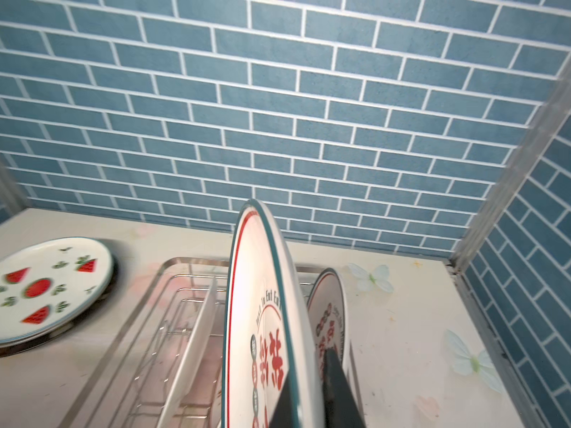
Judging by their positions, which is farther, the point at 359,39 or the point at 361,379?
the point at 359,39

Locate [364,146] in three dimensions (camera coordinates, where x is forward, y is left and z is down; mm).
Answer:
(519, -177, -137)

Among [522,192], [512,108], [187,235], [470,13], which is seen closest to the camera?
[470,13]

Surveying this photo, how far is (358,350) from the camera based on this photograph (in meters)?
0.429

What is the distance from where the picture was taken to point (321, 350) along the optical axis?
290 mm

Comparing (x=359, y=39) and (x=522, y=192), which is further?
(x=522, y=192)

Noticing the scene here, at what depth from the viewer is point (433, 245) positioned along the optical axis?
24.95 inches

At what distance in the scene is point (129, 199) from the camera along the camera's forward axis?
0.694 m

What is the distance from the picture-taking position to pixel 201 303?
50.2 cm

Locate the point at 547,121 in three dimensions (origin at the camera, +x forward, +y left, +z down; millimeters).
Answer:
(416, -504, -168)

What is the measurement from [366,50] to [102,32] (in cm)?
47.5

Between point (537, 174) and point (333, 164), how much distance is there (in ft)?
1.380

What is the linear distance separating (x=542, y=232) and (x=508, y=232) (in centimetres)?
8.2

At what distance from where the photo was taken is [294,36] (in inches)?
17.15

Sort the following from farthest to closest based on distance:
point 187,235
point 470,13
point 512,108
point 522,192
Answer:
point 187,235 > point 522,192 > point 512,108 > point 470,13

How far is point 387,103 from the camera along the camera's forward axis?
466 millimetres

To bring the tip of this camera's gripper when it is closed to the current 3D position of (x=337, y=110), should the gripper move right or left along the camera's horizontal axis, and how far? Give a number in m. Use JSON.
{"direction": "right", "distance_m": 0.100}

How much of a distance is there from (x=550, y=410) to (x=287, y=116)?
27.65 inches

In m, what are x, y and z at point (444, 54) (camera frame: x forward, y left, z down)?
(0.410, -0.283, -0.265)

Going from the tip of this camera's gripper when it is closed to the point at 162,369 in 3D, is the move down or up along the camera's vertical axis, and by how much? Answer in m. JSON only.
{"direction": "down", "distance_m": 0.181}

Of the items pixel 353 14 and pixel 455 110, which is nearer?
pixel 353 14

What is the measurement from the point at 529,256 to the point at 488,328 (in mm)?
187

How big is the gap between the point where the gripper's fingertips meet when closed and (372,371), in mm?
399

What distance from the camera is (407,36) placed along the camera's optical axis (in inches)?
16.00

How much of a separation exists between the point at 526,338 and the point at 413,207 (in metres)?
0.334

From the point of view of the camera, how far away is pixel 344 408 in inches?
2.40

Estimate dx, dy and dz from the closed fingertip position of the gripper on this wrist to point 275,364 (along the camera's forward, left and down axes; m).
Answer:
(0.050, 0.015, 0.030)
